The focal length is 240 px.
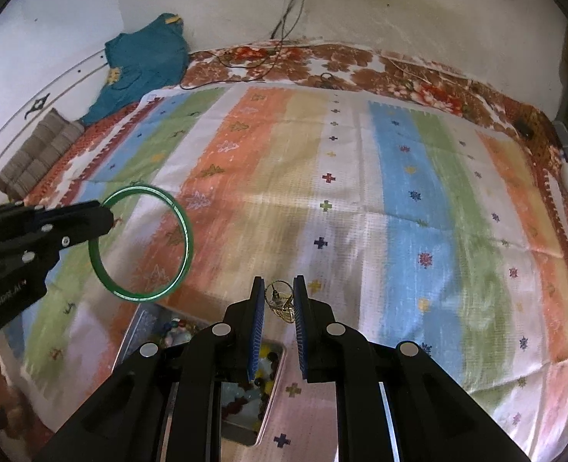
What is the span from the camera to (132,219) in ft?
1.06

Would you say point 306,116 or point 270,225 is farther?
point 306,116

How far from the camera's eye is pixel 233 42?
74.2 centimetres

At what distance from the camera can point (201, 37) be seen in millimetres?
729

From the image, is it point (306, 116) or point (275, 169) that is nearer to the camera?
point (275, 169)

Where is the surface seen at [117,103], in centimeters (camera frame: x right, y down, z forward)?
(-59.4, -45.3, 59.6)

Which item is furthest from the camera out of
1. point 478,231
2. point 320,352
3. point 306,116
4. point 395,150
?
point 306,116

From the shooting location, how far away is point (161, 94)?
61.9cm

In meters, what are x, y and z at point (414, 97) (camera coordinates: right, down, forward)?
(0.390, -0.398, 0.548)

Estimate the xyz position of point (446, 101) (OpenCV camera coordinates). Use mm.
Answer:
(508, -400, 527)

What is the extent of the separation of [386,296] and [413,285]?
0.04m

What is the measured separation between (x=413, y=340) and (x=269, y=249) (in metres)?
0.20

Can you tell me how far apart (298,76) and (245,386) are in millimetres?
749

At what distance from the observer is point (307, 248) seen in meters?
0.29

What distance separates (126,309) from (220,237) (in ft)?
0.52

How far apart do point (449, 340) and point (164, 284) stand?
1.158ft

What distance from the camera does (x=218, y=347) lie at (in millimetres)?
68

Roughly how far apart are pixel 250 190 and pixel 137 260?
0.634ft

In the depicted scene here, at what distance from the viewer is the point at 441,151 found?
40.4 cm

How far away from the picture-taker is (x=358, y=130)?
430mm

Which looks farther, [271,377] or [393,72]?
[393,72]

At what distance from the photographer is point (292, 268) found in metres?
0.27

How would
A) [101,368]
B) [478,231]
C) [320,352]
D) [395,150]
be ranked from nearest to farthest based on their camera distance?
1. [320,352]
2. [101,368]
3. [478,231]
4. [395,150]
